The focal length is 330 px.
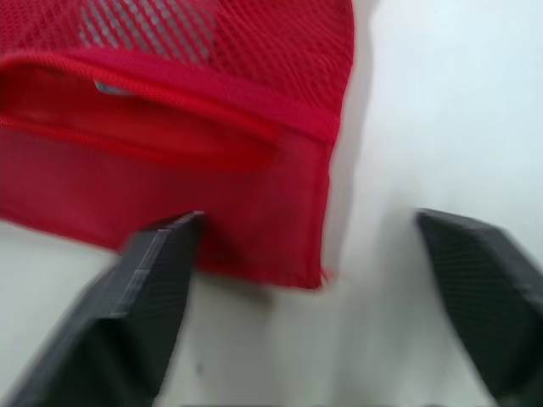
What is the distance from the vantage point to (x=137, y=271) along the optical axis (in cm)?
6.4

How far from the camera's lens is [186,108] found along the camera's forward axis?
89 mm

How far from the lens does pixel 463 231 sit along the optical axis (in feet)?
0.26

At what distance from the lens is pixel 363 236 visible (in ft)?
0.34

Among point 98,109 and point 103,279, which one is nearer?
point 103,279

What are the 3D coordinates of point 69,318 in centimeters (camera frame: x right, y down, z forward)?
(-3.5, 2.0, 5.6)

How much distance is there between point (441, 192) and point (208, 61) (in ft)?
0.27

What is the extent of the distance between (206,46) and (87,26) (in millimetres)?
40

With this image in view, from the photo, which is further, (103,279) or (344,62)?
(344,62)

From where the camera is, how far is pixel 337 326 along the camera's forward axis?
9.6 centimetres

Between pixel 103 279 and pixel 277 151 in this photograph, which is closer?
pixel 103 279

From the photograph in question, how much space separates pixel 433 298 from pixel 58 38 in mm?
140

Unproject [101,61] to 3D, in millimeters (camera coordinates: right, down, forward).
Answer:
(-47, -39, 89)

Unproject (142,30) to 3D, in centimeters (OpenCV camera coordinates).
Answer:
(-4.1, -5.4, 10.2)

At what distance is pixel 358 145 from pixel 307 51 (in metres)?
0.03

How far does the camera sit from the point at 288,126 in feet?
0.30

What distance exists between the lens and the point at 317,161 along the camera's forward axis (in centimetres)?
9.4

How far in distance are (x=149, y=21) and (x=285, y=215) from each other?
0.245 ft

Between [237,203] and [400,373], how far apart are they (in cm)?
6.5

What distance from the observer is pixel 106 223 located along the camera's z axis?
0.10m

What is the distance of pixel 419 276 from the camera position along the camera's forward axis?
0.10 meters
